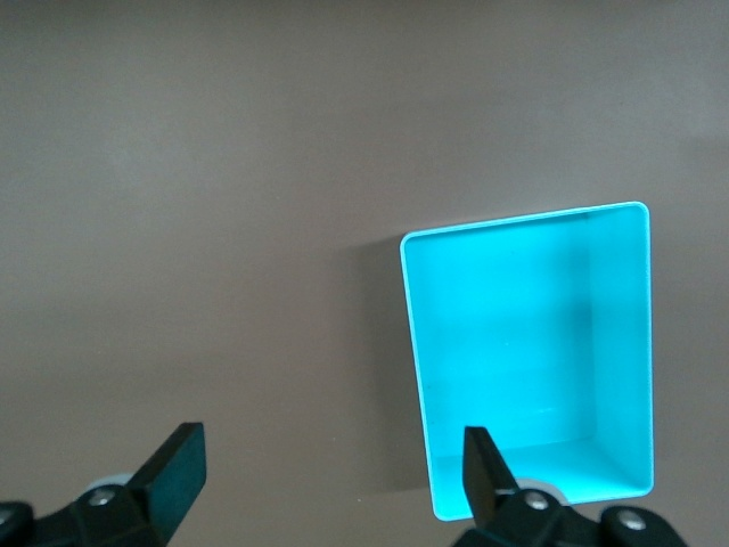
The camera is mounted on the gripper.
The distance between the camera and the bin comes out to 0.547 m.
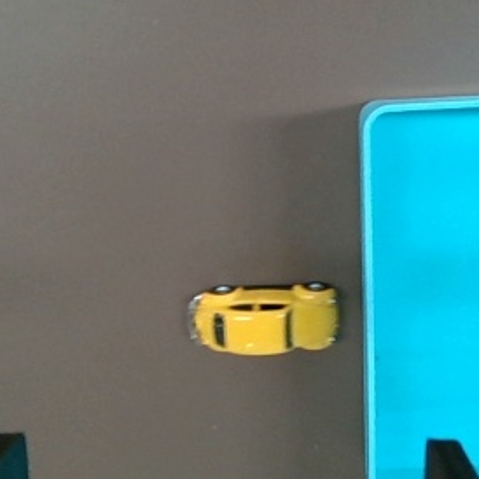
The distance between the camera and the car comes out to 0.475 m.
